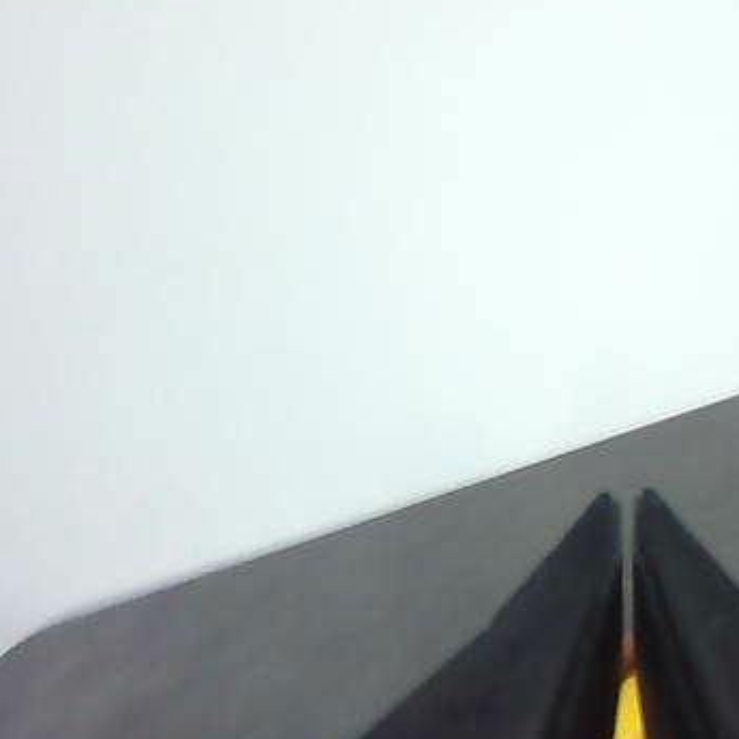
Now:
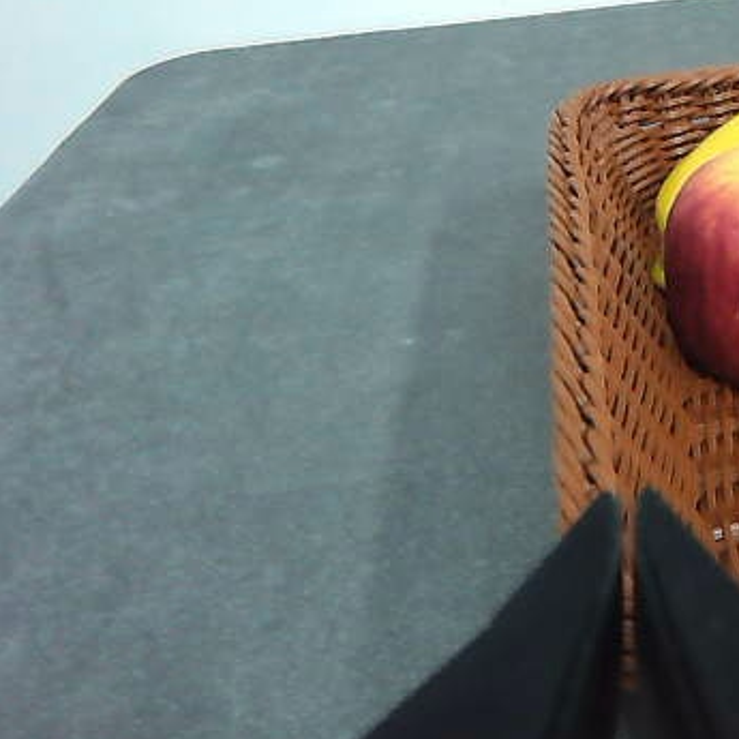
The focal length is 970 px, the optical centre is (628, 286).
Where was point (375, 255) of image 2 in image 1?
out of view
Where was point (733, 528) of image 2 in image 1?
out of view
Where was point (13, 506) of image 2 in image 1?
out of view
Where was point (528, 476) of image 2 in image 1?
out of view
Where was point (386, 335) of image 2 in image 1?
out of view
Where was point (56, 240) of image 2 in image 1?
out of view
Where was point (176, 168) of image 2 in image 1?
out of view
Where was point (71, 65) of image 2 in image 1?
out of view
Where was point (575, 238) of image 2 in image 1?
out of view
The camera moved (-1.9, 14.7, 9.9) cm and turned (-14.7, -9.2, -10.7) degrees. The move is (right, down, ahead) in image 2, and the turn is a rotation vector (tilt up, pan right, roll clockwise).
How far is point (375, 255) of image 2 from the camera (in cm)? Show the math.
In image 1: out of view, so can't triangulate
Depth ≈ 42.3 cm
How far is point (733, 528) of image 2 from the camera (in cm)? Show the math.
In image 1: out of view, so can't triangulate
Depth ≈ 26.6 cm
